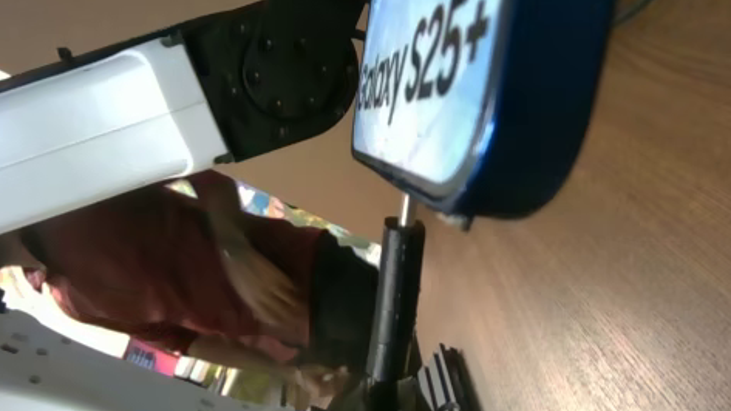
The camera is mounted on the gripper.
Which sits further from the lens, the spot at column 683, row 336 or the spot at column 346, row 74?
the spot at column 683, row 336
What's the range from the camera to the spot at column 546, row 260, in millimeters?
around 443mm
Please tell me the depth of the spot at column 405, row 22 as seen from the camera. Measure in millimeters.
around 66mm
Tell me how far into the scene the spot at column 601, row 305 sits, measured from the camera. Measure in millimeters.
around 358mm
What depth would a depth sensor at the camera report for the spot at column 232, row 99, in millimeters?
around 216mm
